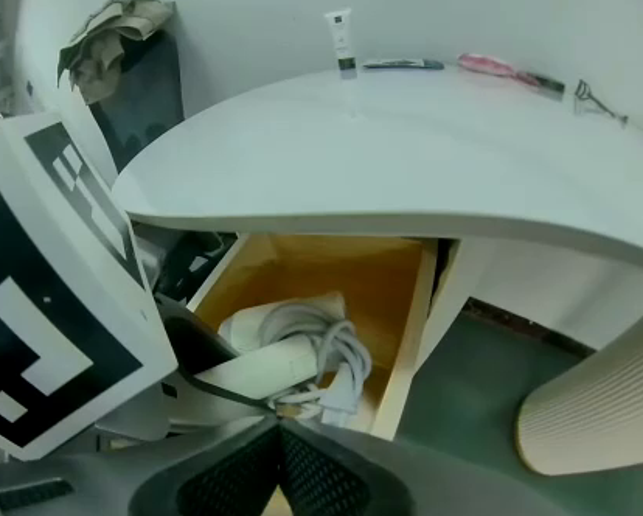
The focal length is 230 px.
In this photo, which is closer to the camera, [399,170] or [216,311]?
[399,170]

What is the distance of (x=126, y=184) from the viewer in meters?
0.148

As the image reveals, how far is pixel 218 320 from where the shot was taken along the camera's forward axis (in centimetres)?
23.5

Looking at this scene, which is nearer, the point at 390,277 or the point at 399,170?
the point at 399,170

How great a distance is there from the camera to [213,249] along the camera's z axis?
0.682 metres

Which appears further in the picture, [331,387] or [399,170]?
[331,387]

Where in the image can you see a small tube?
(339, 42)

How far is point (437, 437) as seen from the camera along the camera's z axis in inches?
21.18

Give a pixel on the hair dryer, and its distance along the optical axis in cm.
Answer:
(281, 339), 15.5 cm

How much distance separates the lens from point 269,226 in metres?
0.079

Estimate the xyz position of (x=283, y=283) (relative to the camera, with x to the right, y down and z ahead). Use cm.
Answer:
(-5.4, 3.6, 33.2)

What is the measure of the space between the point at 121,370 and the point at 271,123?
0.177 metres

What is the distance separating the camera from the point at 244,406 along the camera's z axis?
10.7cm

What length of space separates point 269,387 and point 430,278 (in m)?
0.159

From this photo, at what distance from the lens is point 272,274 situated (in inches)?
12.80

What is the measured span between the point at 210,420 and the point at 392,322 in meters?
0.229

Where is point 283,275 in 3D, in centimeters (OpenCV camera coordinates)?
(-5.4, 2.5, 33.7)

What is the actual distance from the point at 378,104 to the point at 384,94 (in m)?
0.048

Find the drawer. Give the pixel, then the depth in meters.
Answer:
[406,285], 0.274 meters

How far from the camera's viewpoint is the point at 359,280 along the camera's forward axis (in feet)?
0.994
